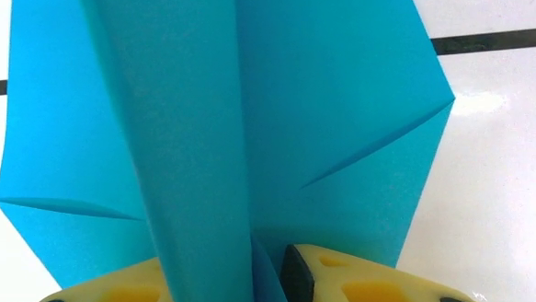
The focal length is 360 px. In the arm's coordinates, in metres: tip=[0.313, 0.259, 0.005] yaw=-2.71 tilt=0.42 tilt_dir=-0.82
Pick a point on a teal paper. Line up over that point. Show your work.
Teal paper: pixel (226, 73)
Spot straight below the gripper: (249, 262)
Gap right in the image ≈ -0.001 m
Gap up in the image ≈ 0.046 m
Image right, in the arm's axes = (cos(yaw), sin(yaw)) = (cos(-2.71), sin(-2.71)) = (-0.908, -0.418)
Image up, in the arm's axes = (-sin(yaw), cos(yaw)) = (0.418, -0.908)
Move = gap right × image right + gap up × image up = -0.001 × (-0.908, -0.418) + 0.046 × (0.418, -0.908) = (0.020, -0.041) m
Goal = tip + move = (0.313, 0.259) + (0.020, -0.041) = (0.333, 0.218) m
Distance to move = √(0.020² + (-0.041)²) = 0.046 m
Lined up before the move (within 0.02 m)? 0.046 ≥ 0.02, so no
